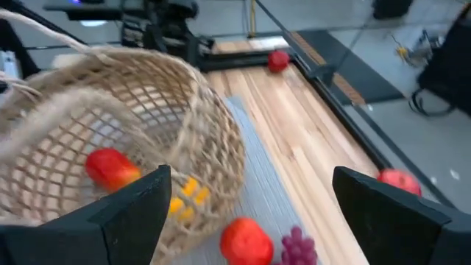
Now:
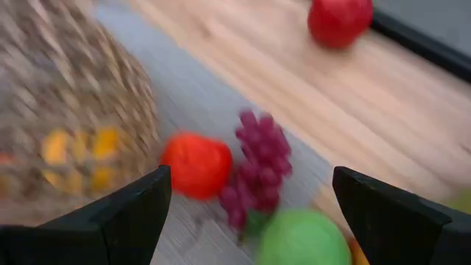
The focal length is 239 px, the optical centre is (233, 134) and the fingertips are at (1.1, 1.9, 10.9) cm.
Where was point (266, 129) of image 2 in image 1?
[307, 250]
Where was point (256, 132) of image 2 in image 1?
[298, 246]
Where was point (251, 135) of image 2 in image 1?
[293, 247]
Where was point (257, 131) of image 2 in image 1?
[299, 246]
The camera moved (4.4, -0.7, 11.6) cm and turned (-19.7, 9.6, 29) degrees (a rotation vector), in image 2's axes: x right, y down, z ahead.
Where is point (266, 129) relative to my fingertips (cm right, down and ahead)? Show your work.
Same point in image 1: (307, 250)
Lens distortion: small
Corrected for the turn = (307, 250) rotated by (19.7, -9.6, -29) degrees = (284, 126)
Shift in x = 284 - 266 = 18 px
Pixels from centre = 284 - 233 = 51 px
Depth = (focal length · move right - pixels from centre · move ahead) / shift = (239 · 4.4 - 51 · 11.6) / 18 = (1051.6 - 591.6) / 18 = 460 / 18 = 25.6 cm
Right of the camera = (x - centre x) · depth / focal length = (266 - 233) · 25.6 / 239 = 3.5 cm
Down from the camera = (y - centre y) · depth / focal length = (129 - 134) · 25.6 / 239 = -0.5 cm
From the fingertips = (right, down, depth) - fingertips = (3.5, -0.5, 25.6) - (1.1, 1.9, 10.9) = (2.4, -2.4, 14.7) cm
Between the fingers? no
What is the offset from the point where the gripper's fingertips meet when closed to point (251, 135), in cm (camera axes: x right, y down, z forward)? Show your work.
Same point in image 1: (293, 247)
Lens distortion: small
Corrected for the turn = (293, 247) rotated by (19.7, -9.6, -29) degrees = (273, 130)
Shift in x = 273 - 251 = 22 px
Pixels from centre = 273 - 233 = 40 px
Depth = (focal length · move right - pixels from centre · move ahead) / shift = (239 · 4.4 - 40 · 11.6) / 22 = (1051.6 - 464) / 22 = 587.6 / 22 = 26.7 cm
Right of the camera = (x - centre x) · depth / focal length = (251 - 233) · 26.7 / 239 = 2.0 cm
Down from the camera = (y - centre y) · depth / focal length = (135 - 134) · 26.7 / 239 = 0.1 cm
From the fingertips = (right, down, depth) - fingertips = (2.0, 0.1, 26.7) - (1.1, 1.9, 10.9) = (0.9, -1.8, 15.8) cm
Between the fingers? no
